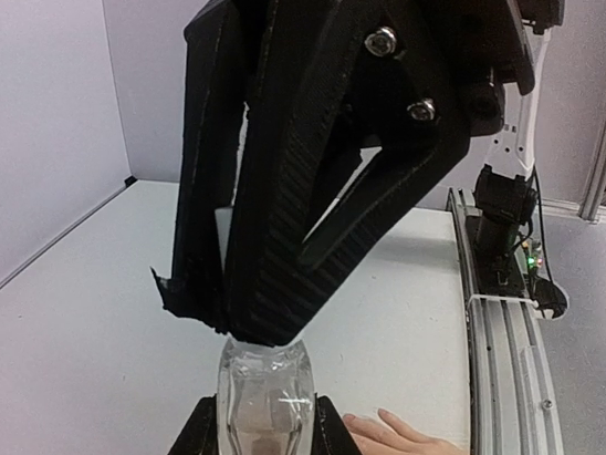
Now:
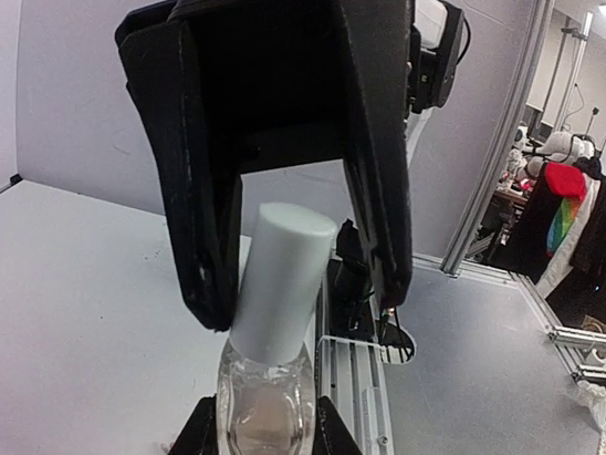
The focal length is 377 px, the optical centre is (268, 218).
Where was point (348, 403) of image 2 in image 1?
[508, 366]
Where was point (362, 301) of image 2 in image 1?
[509, 255]
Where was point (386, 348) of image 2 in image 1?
[538, 303]
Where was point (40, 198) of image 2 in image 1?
[157, 194]
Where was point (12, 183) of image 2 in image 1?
[127, 185]
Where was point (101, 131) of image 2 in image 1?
hidden
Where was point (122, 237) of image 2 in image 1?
hidden
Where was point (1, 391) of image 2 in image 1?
[129, 384]
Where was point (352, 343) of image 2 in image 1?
[503, 301]
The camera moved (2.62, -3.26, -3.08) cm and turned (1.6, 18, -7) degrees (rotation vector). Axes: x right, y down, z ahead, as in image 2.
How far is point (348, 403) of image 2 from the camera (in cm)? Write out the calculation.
Match in image 1: (508, 366)
Lens distortion: too large to triangulate
Depth by eye: about 42.6 cm
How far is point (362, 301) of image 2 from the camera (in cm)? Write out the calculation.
Match in image 1: (509, 255)
Lens distortion: too large to triangulate
Depth by eye: about 59.6 cm
